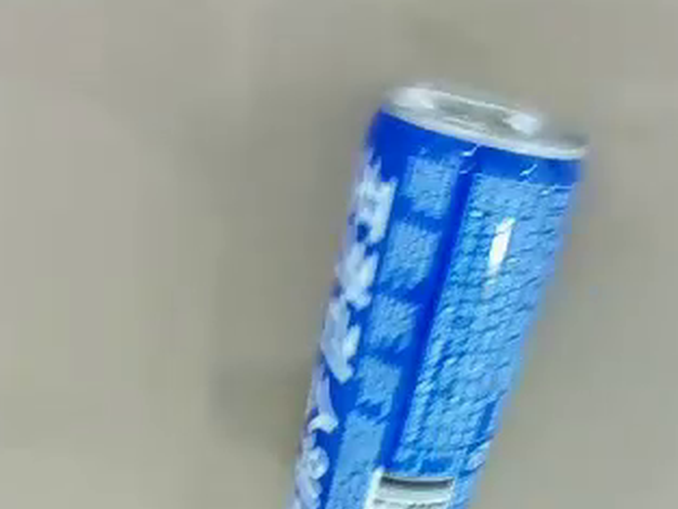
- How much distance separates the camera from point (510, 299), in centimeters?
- 17.9 cm.
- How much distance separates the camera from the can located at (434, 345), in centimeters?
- 17.8 cm.
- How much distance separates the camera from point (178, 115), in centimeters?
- 21.6 cm.
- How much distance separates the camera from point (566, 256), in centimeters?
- 22.1 cm.
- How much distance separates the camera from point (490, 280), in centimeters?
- 17.5 cm.
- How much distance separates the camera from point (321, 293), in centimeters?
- 23.2 cm.
